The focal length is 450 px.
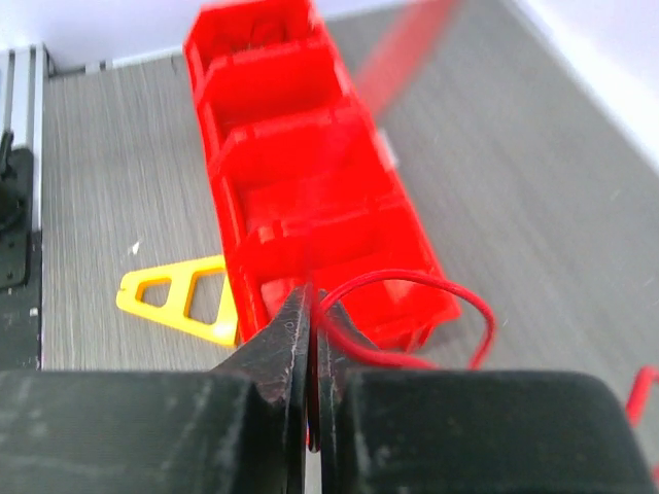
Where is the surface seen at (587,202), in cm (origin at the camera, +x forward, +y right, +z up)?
(50.2, 29.0, 5.0)

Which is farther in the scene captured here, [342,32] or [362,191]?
[342,32]

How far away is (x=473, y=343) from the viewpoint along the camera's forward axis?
422 mm

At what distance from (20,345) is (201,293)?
7.10 inches

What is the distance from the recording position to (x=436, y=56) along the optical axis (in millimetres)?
634

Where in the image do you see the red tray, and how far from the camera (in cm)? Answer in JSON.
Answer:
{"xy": [316, 195], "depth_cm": 50.8}

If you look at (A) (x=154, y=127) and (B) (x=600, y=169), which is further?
(A) (x=154, y=127)

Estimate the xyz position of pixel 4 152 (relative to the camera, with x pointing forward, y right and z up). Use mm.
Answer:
(535, -399, 116)

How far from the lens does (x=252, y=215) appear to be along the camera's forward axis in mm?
495

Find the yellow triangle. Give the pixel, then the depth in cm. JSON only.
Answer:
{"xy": [174, 296], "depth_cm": 43.3}

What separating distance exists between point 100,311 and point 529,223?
0.462 m

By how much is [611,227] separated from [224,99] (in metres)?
0.466

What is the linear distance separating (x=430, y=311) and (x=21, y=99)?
61.6cm

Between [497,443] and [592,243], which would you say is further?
[592,243]

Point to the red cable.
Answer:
(419, 281)

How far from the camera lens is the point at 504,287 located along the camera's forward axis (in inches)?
17.77

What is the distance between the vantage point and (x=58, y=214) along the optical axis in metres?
0.505

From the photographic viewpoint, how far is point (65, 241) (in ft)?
1.596

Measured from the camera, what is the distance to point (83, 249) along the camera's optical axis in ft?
1.578

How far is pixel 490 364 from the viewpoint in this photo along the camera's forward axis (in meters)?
0.412
